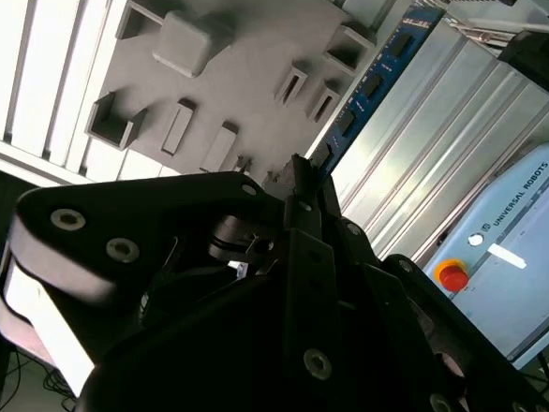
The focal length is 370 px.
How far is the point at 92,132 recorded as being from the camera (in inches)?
13.50

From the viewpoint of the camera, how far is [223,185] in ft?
0.35

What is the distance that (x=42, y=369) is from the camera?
1664mm

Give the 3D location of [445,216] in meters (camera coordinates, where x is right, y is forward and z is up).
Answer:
(0.202, 0.432, -0.013)

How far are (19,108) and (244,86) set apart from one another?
0.761ft

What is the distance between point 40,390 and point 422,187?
2032 millimetres

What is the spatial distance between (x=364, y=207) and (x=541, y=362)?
181.3cm

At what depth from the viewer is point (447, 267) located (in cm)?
41.7

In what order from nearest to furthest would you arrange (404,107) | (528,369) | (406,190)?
(404,107) < (406,190) < (528,369)

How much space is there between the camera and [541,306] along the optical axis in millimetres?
468

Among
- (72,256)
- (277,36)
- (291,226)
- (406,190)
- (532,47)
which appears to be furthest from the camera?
(406,190)

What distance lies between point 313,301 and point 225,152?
1.032ft

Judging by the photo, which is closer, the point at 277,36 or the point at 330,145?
the point at 330,145

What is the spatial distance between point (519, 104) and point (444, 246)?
0.543 feet

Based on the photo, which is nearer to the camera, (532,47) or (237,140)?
(532,47)

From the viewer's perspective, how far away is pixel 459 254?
0.41m

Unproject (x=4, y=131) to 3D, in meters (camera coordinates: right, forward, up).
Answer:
(-0.283, 0.390, 0.078)

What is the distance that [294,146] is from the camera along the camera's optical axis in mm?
386

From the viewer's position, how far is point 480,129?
38.2 cm

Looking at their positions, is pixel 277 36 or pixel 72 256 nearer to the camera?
pixel 72 256

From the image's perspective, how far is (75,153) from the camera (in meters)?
0.40

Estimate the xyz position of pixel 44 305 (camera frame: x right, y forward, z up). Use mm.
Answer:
(-44, 71, -19)

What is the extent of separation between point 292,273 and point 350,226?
2.13 inches
